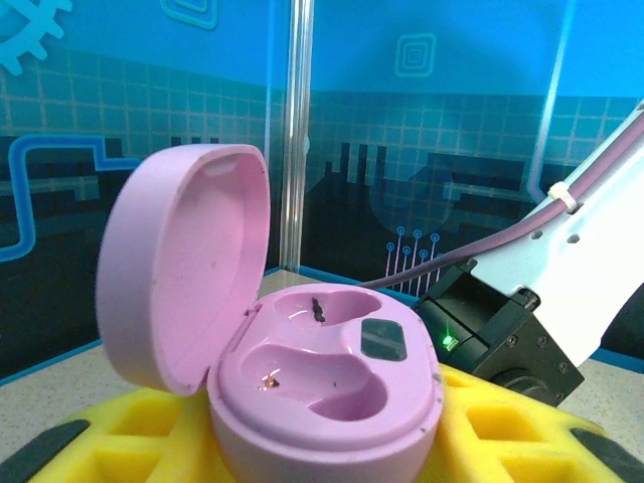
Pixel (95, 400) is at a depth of 45.3 cm.
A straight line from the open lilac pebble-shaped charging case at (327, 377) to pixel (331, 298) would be 3.1 cm long.
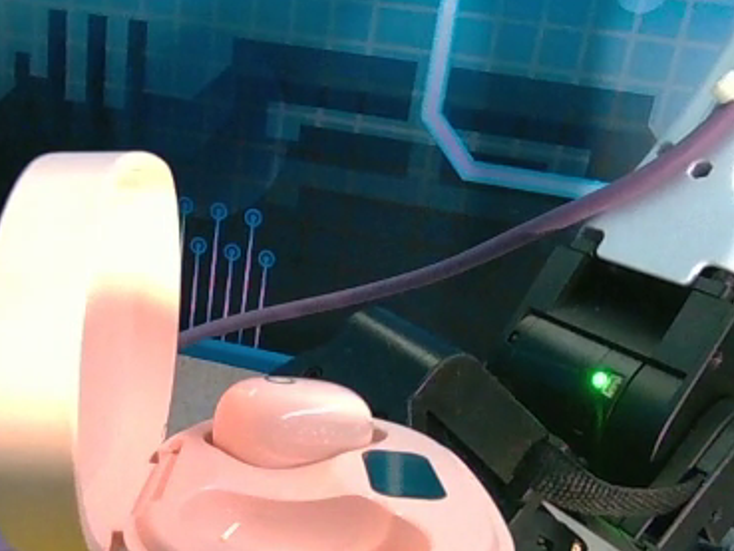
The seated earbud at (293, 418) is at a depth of 8.5 cm.
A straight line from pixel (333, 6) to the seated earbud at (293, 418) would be 68.1 cm long.
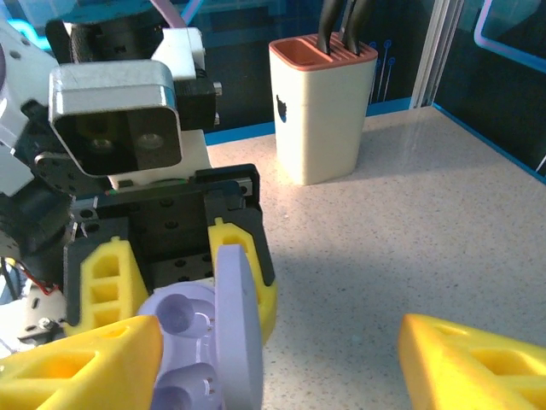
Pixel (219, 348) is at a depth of 8.8 cm.
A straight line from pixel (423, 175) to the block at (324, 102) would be 23.8 cm long.
